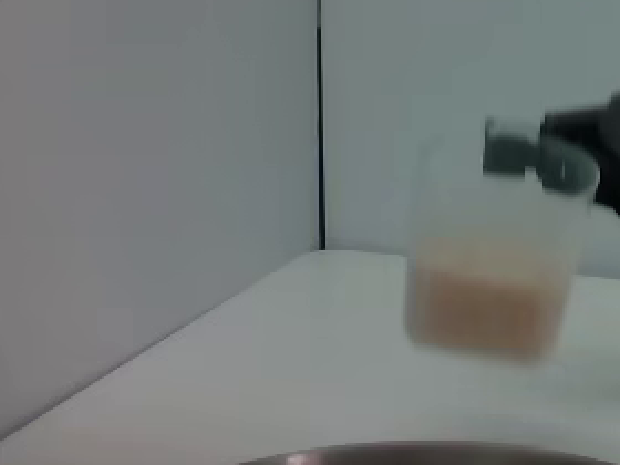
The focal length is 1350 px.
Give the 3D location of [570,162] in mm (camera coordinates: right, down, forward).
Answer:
(109, -29, 560)

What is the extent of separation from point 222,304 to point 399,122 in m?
0.18

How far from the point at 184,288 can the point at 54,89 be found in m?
0.18

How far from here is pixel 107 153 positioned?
72.2 centimetres

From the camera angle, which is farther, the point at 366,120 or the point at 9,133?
the point at 366,120

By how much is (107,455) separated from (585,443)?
223 millimetres

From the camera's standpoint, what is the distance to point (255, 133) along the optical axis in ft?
2.84

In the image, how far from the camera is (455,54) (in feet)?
2.92

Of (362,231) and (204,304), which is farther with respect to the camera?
(362,231)

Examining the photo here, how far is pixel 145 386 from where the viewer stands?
2.400ft

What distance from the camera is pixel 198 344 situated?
0.79m

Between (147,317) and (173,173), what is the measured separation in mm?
83

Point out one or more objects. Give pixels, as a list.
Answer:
- cup [499,264]

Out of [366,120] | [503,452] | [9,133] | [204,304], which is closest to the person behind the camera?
[503,452]

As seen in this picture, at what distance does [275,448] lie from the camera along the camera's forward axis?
0.65m

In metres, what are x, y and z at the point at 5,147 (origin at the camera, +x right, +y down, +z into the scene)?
(-0.141, -0.041, 0.648)

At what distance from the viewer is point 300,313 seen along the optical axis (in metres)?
0.83

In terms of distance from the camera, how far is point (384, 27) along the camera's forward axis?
0.91 metres
